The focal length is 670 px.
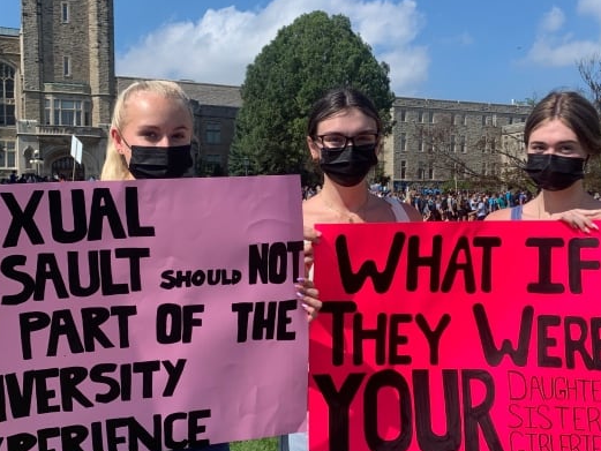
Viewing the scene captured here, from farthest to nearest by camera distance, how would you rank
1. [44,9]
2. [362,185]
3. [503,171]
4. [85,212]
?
1. [44,9]
2. [503,171]
3. [362,185]
4. [85,212]

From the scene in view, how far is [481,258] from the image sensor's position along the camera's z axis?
2453mm

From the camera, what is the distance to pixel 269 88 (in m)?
56.6

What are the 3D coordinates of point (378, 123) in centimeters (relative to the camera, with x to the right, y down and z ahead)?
(31, -40, 267)

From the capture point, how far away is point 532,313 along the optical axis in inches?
95.6

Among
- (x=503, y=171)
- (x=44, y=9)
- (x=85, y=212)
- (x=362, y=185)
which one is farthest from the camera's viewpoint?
(x=44, y=9)

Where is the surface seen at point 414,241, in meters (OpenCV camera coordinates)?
(0.42, 0.06, 2.46)

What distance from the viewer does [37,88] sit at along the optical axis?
64828 millimetres

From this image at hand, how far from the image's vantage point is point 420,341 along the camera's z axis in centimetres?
245

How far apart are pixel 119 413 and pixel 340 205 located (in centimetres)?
110

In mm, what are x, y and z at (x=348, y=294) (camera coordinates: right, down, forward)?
(177, 253, 2451)

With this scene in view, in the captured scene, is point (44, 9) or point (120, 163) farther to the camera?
point (44, 9)

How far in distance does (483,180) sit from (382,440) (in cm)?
2460

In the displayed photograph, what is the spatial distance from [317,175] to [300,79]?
10895 mm

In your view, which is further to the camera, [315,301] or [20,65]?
[20,65]

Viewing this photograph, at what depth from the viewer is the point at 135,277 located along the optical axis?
225 cm

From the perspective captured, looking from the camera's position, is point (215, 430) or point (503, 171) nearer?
point (215, 430)

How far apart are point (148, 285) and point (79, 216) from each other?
1.03 feet

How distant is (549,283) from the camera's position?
241 cm

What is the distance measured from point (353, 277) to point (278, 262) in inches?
11.6

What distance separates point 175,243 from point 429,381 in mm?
1033

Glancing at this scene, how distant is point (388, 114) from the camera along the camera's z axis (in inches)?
2119

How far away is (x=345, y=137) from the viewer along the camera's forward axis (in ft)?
8.40
